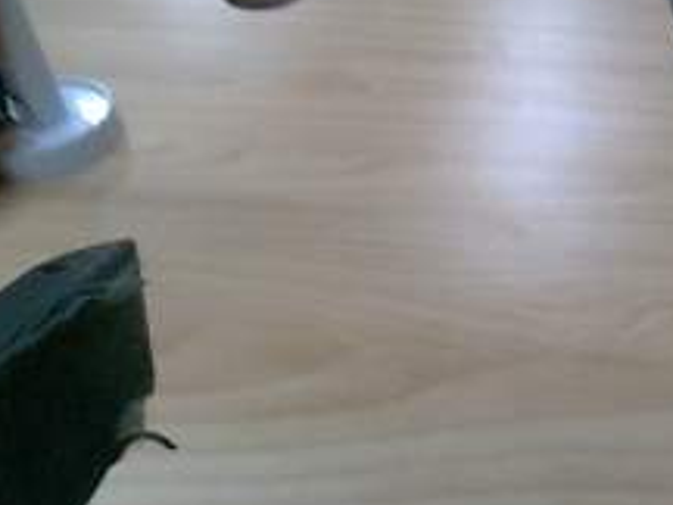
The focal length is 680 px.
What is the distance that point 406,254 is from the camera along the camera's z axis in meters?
0.26

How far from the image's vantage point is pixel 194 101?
1.114 ft

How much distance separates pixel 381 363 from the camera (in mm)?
221

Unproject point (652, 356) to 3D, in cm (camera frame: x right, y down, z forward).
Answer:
(10.4, 3.5, 21.3)

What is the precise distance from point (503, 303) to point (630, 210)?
0.08 meters

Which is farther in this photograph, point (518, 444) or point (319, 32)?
point (319, 32)

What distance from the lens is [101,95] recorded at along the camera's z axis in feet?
1.06

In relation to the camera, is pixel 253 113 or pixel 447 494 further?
pixel 253 113

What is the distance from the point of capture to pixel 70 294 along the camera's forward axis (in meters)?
0.08

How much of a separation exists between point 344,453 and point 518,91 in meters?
0.21

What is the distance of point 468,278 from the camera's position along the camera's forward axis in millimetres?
244

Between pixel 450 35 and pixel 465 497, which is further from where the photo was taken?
pixel 450 35

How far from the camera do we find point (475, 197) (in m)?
0.28

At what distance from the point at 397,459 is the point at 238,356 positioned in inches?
2.50

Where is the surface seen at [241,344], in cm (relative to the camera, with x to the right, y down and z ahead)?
(-3.1, 3.0, 23.2)

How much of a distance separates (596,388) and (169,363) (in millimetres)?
137

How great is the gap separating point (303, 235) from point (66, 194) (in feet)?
0.34

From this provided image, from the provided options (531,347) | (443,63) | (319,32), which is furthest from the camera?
(319,32)

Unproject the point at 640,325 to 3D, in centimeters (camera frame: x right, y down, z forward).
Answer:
(10.4, 2.5, 22.2)

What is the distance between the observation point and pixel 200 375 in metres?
0.22

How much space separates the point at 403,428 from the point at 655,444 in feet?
0.25

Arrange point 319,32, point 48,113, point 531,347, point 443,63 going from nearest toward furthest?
point 531,347, point 48,113, point 443,63, point 319,32

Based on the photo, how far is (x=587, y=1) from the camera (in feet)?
1.30
